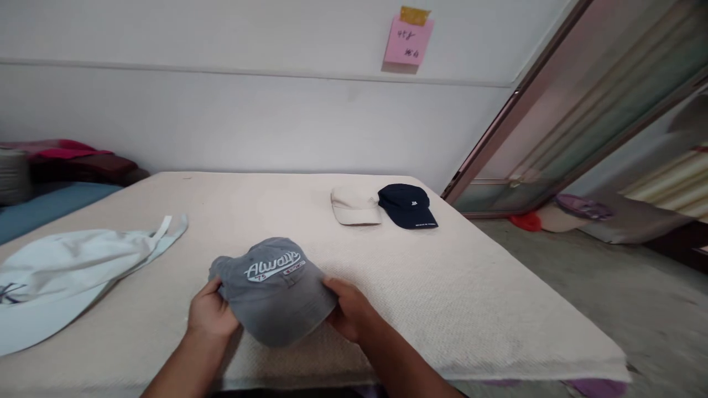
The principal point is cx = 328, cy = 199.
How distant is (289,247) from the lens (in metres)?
0.343

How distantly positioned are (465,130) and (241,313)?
1.128 meters

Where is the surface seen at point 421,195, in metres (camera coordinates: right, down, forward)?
(0.317, -0.020, 0.596)

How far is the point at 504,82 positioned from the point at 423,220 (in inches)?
30.45

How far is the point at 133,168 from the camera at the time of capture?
0.778 meters

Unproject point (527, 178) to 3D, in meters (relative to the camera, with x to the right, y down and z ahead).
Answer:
(1.187, -0.172, 1.044)

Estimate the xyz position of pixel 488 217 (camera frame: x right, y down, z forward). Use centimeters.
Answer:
(122.9, 18.1, 134.2)

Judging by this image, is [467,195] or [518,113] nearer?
[518,113]

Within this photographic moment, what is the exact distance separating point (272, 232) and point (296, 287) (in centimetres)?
27.1

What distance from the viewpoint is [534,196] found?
3.881 ft

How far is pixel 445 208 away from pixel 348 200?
0.383 m

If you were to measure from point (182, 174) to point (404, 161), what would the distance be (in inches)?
43.98

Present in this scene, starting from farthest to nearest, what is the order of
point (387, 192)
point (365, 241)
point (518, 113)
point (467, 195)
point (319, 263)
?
1. point (467, 195)
2. point (518, 113)
3. point (387, 192)
4. point (365, 241)
5. point (319, 263)

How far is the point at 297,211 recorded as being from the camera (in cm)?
60.2

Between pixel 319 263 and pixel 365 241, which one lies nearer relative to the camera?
pixel 319 263

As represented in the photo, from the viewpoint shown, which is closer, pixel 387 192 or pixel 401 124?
pixel 387 192

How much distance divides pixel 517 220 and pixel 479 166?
82.0 cm

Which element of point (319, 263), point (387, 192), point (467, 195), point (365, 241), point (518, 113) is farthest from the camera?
point (467, 195)

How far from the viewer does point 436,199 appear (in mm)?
724

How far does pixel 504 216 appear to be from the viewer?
130.8 centimetres

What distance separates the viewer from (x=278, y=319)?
0.778 feet

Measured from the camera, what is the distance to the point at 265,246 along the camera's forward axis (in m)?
0.327

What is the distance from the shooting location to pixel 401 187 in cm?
64.5
